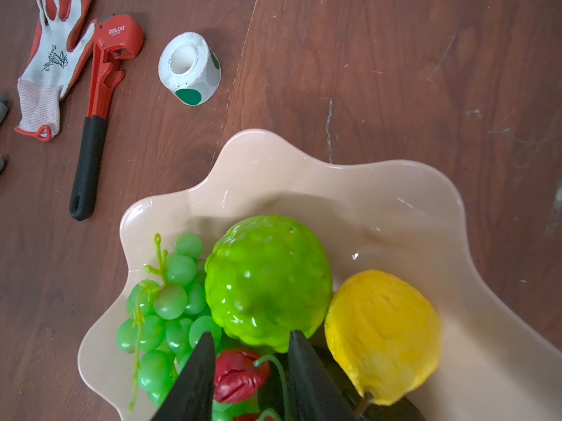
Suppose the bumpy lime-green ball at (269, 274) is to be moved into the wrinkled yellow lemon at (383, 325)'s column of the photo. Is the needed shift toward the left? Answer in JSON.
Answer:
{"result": "no"}
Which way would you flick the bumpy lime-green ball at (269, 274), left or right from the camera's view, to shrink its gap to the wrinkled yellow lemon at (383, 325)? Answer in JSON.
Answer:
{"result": "right"}
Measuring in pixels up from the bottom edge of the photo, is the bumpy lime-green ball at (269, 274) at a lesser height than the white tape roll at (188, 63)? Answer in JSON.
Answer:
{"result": "yes"}
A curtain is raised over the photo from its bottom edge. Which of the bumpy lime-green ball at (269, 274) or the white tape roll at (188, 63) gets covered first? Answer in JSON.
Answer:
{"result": "the bumpy lime-green ball"}
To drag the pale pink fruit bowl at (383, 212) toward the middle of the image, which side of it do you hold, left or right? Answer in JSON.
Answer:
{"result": "left"}
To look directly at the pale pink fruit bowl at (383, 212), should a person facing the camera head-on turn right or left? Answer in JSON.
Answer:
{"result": "left"}
